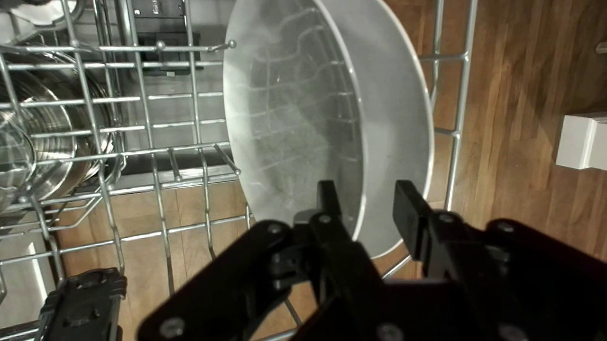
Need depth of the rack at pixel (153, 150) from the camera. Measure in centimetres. That's 30.7 centimetres.
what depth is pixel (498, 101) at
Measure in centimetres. The depth is 122.9 centimetres.
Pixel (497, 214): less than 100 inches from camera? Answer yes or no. Yes
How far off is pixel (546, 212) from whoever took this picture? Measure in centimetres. The camera is 150.3 centimetres from pixel (546, 212).
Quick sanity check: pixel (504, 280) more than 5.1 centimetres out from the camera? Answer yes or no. Yes
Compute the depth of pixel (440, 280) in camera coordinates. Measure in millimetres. 98 millimetres, roughly.
